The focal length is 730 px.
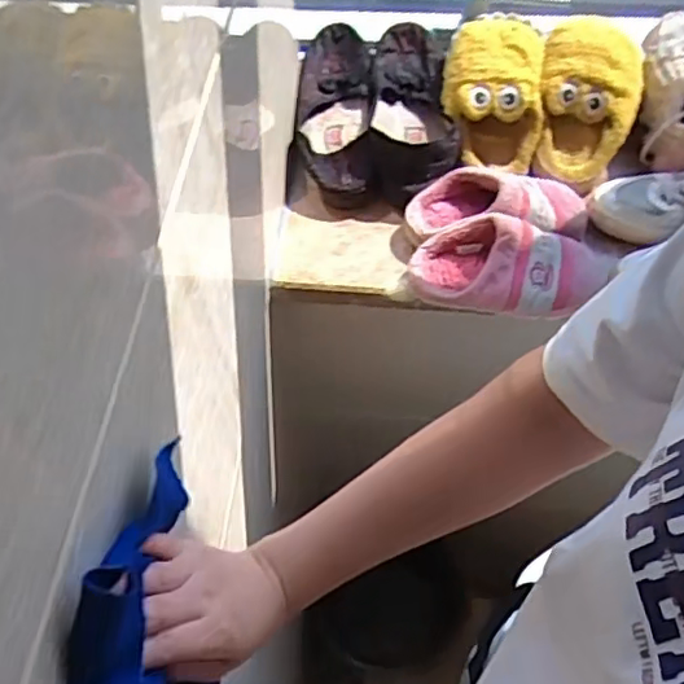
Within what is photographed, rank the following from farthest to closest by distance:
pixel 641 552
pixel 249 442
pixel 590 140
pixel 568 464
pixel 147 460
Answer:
pixel 249 442, pixel 590 140, pixel 568 464, pixel 147 460, pixel 641 552

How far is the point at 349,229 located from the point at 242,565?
16.33 inches

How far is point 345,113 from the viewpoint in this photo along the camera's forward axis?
0.817 metres

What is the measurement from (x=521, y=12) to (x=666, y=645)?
2.707 feet

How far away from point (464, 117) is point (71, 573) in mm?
603

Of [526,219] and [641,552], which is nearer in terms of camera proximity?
[641,552]

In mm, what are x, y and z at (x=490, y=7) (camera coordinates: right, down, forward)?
(171, -386, 846)

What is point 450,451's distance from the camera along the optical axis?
0.475m

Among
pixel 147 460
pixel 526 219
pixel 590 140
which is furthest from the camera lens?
pixel 590 140

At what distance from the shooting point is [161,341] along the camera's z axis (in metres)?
0.429

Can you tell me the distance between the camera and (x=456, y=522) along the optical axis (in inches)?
18.79

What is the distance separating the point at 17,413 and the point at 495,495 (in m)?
0.301

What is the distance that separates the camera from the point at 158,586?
1.308 ft

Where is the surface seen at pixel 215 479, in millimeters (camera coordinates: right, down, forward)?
(-101, 111, 587)

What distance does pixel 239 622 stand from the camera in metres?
0.424

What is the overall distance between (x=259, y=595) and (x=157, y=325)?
0.582ft

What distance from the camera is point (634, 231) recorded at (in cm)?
73.4

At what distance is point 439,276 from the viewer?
719 mm

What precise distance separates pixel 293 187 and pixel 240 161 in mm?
64

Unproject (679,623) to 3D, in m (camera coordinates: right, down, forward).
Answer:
(0.117, 0.098, 0.255)

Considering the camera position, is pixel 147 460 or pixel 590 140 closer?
pixel 147 460

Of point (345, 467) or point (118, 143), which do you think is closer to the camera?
point (118, 143)

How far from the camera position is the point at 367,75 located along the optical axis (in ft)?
2.682
